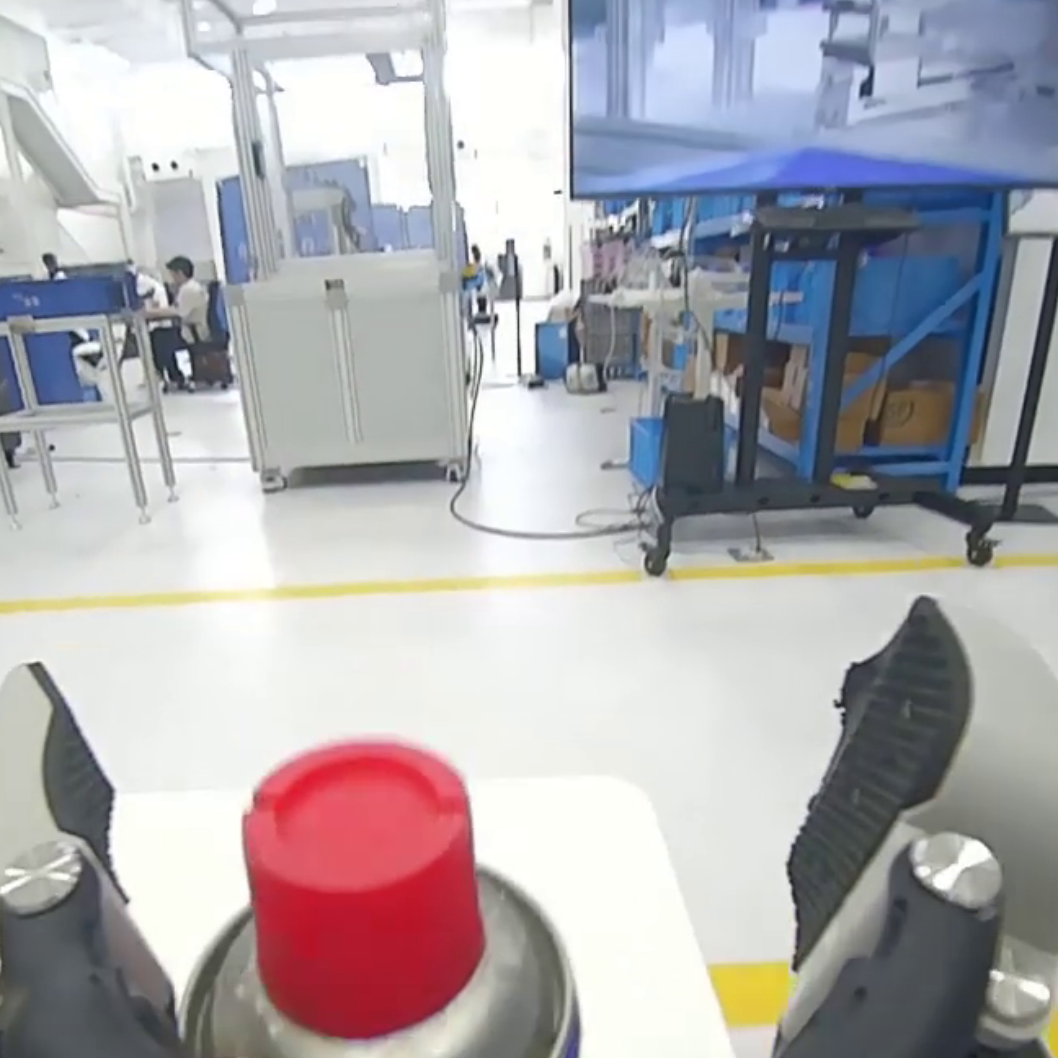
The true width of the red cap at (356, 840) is 3.1 centimetres.
